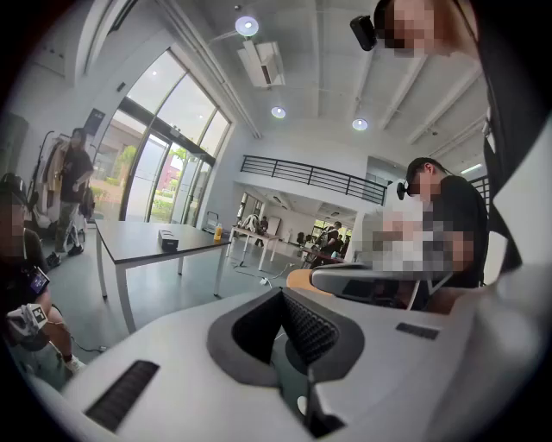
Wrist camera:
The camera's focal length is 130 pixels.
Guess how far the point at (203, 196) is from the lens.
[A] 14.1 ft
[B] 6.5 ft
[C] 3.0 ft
A
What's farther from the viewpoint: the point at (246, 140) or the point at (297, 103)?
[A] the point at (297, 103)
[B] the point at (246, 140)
B
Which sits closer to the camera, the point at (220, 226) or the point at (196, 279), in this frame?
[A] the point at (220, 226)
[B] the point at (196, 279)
A
